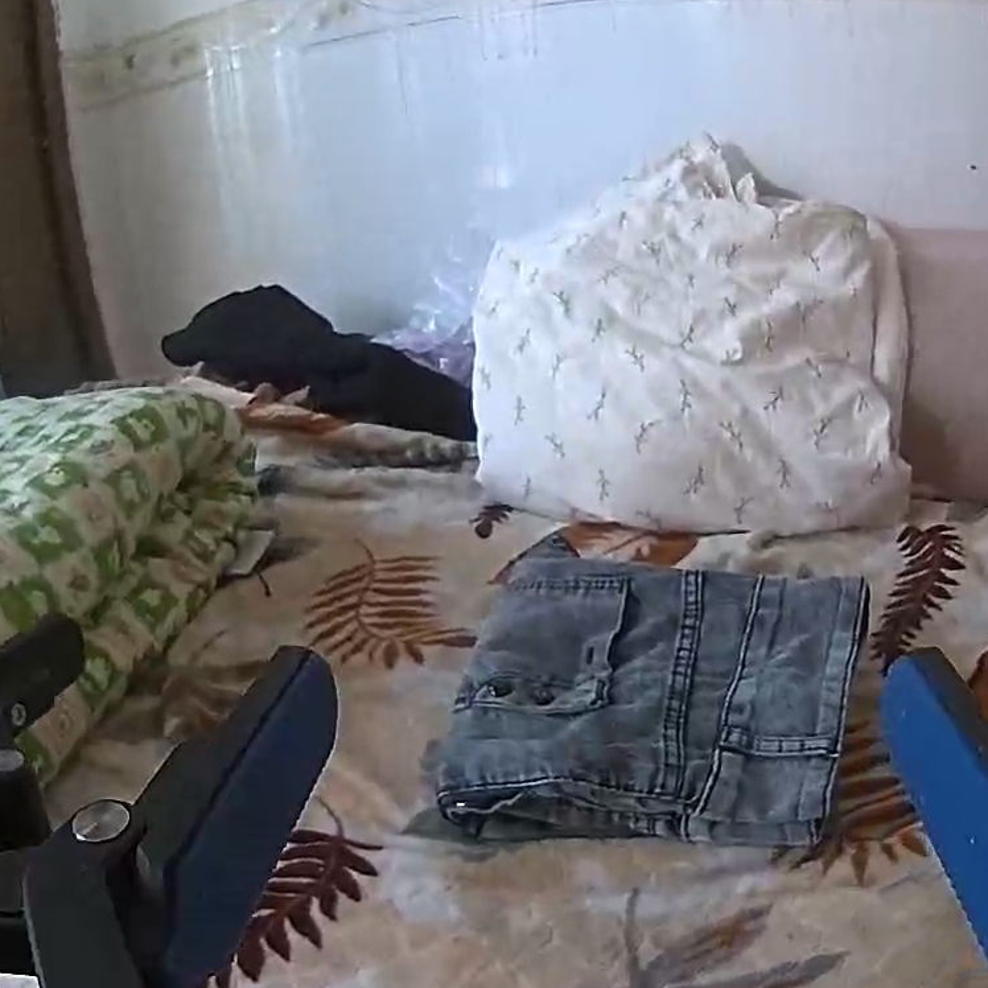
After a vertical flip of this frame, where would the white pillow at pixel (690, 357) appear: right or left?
right

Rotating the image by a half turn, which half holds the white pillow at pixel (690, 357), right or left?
left

